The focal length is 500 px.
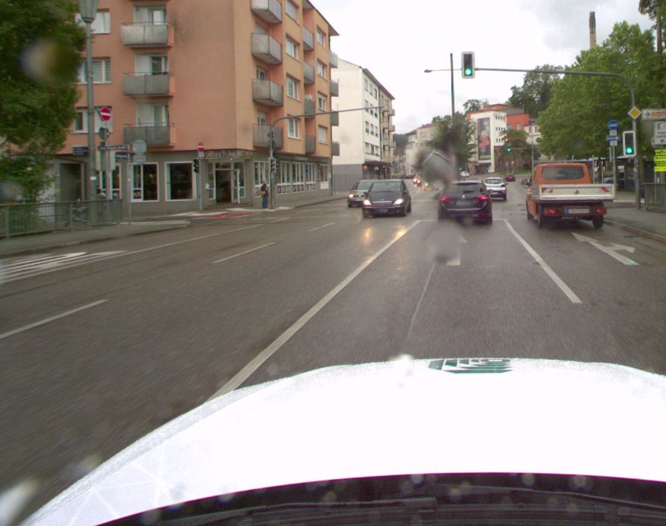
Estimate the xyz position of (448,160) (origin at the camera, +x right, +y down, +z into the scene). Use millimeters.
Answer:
(7880, -6795, 33400)

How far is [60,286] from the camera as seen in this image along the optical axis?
907 centimetres

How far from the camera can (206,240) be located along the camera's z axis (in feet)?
50.5

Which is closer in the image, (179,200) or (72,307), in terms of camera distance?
(72,307)

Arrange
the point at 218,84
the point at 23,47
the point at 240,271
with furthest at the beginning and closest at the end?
the point at 218,84 → the point at 23,47 → the point at 240,271

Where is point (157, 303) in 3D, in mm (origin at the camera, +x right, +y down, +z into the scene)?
(-2125, 437, 7390)

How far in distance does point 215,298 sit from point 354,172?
6150 centimetres

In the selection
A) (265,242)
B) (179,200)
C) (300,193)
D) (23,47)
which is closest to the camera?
(265,242)

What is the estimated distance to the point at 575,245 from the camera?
9.66 metres

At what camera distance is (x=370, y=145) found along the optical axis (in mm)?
71141

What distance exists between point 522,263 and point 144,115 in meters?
29.4

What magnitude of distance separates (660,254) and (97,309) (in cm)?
873

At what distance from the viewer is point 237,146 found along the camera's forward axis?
102ft

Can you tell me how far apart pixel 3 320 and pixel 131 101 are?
1106 inches

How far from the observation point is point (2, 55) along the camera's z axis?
21.8 metres

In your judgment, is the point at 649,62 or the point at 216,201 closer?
the point at 649,62

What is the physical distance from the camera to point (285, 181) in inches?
1558

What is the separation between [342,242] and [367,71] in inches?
2338

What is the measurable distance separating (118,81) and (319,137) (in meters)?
16.5

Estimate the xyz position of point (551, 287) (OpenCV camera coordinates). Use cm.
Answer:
(283, 37, 625)

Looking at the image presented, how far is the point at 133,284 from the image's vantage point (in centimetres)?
881

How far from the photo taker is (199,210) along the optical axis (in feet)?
107

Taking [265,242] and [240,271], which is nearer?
[240,271]
